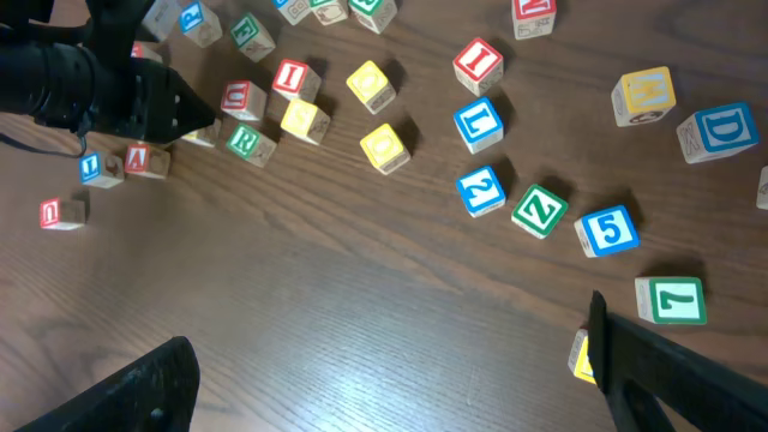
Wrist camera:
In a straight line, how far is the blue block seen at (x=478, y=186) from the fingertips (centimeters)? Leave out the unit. 23
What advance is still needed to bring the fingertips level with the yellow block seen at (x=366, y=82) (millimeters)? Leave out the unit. 289
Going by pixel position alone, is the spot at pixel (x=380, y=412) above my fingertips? No
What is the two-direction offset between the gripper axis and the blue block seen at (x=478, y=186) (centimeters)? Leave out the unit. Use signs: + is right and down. +7, +4
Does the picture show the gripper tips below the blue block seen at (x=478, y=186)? Yes
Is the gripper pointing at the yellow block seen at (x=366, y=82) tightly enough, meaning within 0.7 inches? No
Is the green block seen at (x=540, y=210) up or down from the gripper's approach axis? down
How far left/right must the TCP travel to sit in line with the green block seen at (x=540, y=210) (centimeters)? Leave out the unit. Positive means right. +12
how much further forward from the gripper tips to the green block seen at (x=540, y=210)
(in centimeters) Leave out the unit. 19
